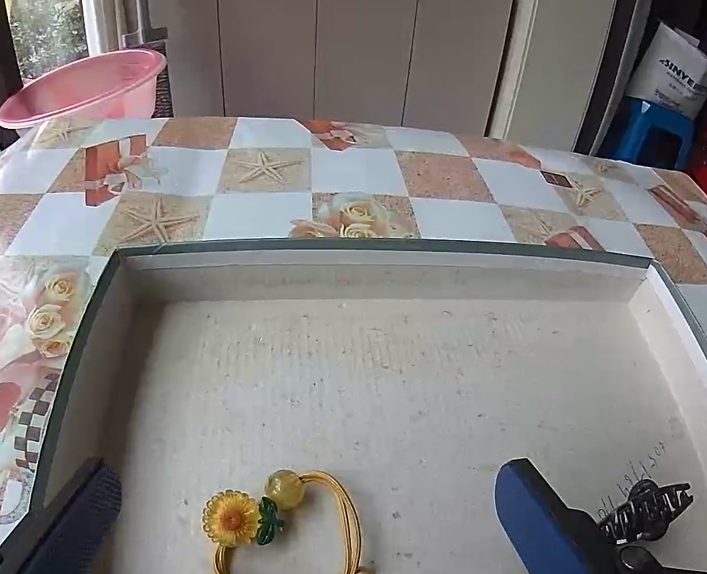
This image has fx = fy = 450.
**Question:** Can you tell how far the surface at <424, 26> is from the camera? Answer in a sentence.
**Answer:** The surface at <424, 26> sits about 119 centimeters away.

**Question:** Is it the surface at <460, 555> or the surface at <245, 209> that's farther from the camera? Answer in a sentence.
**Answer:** It would be the surface at <245, 209>.

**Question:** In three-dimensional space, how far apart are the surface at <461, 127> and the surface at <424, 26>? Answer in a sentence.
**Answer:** The distance is about 38 centimeters.

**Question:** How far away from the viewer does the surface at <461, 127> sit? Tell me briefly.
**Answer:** Somewhere near 145 centimeters.

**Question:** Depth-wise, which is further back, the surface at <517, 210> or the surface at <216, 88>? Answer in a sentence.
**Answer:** The surface at <216, 88> is the farther one.

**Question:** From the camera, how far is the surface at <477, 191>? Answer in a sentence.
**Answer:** I'd say 31 centimeters.

